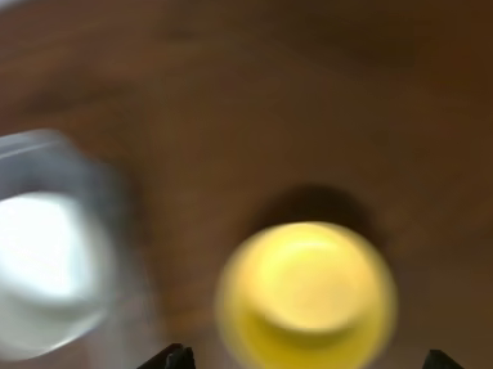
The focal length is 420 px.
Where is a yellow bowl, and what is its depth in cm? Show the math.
Location: (304, 301)
Edge pixels: (216, 304), (394, 304)
Size in the image = 394 − 216 = 178 px
Real size ≈ 15.1 cm
Depth = focal length × real size ÷ size in the image = 420 × 15.1 ÷ 178 = 35.6 cm
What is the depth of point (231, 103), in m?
0.365
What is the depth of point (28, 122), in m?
0.383
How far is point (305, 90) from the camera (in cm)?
35.9
